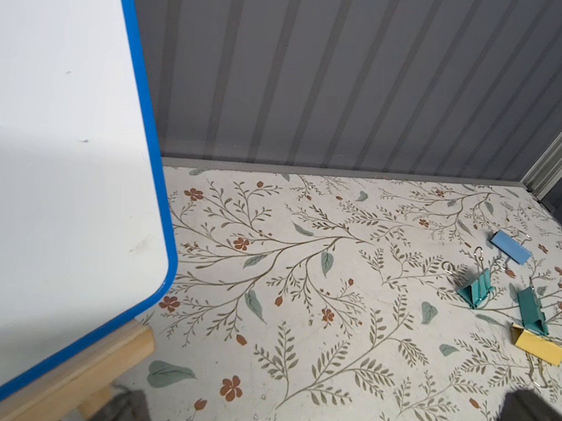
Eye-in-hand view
- Assuming x increases rightward, does the teal clip at x=532, y=315 have a larger x-coordinate than the image's centre pixel?
= yes
- Would the test x > width / 2 evaluate to true for the teal clip at x=532, y=315?
= yes
